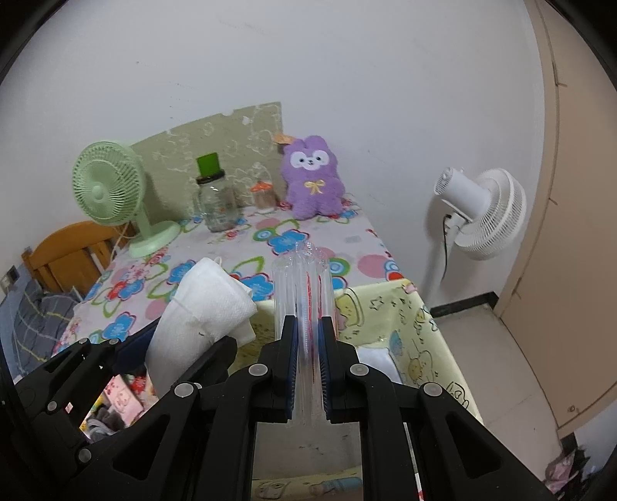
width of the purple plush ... 12.3 centimetres
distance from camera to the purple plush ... 51.7 centimetres
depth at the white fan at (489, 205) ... 49.0 centimetres
